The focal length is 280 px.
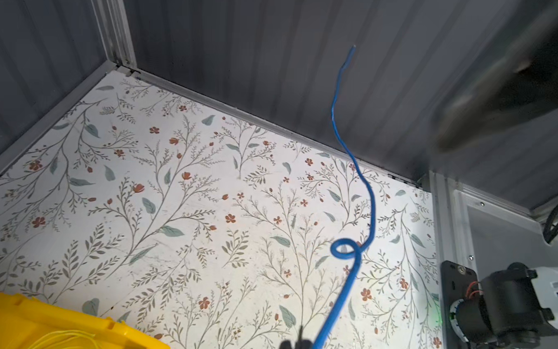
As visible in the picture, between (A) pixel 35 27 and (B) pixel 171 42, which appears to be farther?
(B) pixel 171 42

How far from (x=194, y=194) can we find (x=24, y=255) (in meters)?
0.22

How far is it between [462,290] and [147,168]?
584 mm

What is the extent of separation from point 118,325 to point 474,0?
590 mm

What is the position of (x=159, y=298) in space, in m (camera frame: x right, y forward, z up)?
(-0.159, 0.371, -0.157)

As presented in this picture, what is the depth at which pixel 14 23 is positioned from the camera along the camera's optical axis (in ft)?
1.41

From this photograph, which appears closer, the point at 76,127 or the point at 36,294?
the point at 36,294

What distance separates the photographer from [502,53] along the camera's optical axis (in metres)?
0.08

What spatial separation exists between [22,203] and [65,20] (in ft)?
0.97

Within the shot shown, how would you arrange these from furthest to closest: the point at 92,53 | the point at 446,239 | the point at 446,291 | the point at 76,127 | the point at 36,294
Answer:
1. the point at 92,53
2. the point at 446,239
3. the point at 76,127
4. the point at 446,291
5. the point at 36,294

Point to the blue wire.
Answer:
(342, 292)

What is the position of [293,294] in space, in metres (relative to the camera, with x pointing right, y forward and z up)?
(0.023, 0.410, -0.172)

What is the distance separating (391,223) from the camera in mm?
521

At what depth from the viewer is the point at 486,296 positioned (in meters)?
0.36

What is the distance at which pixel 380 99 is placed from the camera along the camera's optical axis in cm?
54.6

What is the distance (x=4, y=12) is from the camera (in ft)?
1.36

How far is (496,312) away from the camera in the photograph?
1.128 ft

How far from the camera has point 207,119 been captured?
22.37 inches
